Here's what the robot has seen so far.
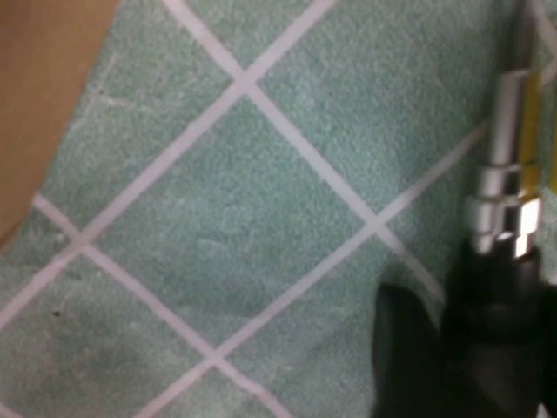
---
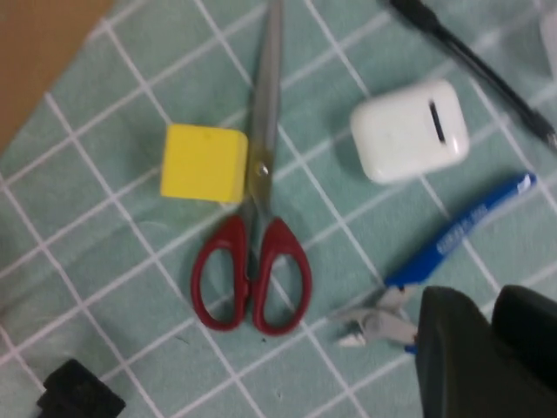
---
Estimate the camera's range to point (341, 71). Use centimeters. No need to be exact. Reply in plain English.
Depth: 28 centimeters.

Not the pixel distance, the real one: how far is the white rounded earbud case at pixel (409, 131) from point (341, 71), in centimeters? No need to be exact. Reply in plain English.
About 5 centimeters apart.

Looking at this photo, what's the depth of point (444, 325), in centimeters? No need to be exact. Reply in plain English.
9 centimeters or so.

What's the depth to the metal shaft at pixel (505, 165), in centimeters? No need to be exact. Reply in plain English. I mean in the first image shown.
Maybe 10 centimeters.

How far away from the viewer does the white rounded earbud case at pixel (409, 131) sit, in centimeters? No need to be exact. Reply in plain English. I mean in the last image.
The camera is 25 centimeters from the white rounded earbud case at pixel (409, 131).

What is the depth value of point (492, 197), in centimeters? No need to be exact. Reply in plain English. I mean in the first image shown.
Depth: 11 centimeters.

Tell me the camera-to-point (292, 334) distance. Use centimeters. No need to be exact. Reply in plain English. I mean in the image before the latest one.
About 13 centimeters.

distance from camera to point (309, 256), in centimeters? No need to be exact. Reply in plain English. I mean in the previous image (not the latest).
Close to 12 centimeters.

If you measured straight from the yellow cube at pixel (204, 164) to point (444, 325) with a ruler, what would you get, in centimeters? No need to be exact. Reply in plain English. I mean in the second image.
I'd say 17 centimeters.

